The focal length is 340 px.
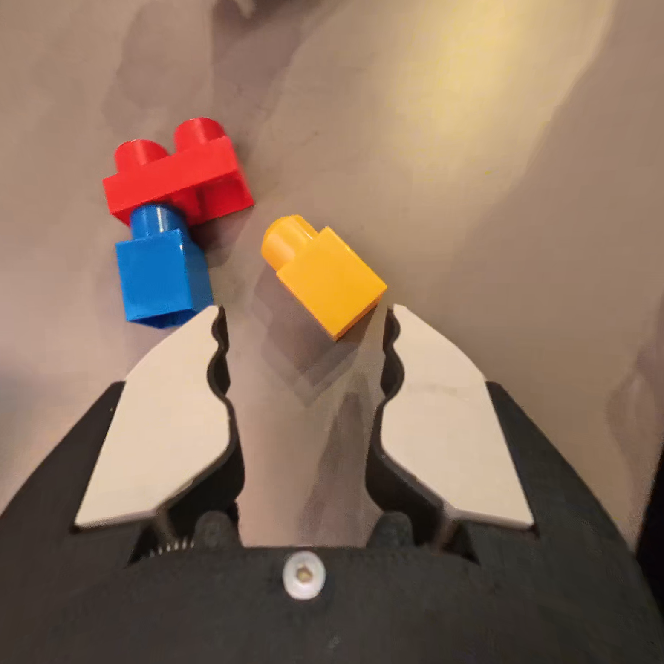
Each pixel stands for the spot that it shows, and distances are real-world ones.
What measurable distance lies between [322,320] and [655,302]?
163 mm

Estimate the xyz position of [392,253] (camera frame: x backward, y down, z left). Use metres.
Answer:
(-0.182, -0.041, -0.031)

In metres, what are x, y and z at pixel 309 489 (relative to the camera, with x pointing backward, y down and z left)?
(-0.168, 0.078, 0.012)

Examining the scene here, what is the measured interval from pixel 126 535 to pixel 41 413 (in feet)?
0.558

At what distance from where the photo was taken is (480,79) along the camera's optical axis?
19.1 centimetres

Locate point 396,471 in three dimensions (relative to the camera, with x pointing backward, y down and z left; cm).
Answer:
(-6.8, 2.7, -1.2)

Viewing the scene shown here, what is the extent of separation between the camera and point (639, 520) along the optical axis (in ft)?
0.547

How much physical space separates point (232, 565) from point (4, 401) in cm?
20.6

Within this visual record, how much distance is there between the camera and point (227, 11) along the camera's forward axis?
0.198 metres

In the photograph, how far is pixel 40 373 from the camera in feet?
0.574

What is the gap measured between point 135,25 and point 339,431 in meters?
0.262

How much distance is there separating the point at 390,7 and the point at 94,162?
0.616 ft

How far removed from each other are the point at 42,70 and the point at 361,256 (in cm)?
22.2

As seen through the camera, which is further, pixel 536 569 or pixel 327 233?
pixel 327 233

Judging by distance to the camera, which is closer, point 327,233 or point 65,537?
point 65,537

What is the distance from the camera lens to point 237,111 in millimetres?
191

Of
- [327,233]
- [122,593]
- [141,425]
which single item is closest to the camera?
[122,593]

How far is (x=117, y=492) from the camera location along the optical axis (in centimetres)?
6.0

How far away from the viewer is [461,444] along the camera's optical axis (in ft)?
0.246

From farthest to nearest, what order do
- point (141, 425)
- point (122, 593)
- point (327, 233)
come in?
point (327, 233)
point (141, 425)
point (122, 593)

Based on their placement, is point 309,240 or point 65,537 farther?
point 309,240

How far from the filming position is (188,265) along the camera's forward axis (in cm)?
15.3

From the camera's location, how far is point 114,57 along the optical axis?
19.5 centimetres
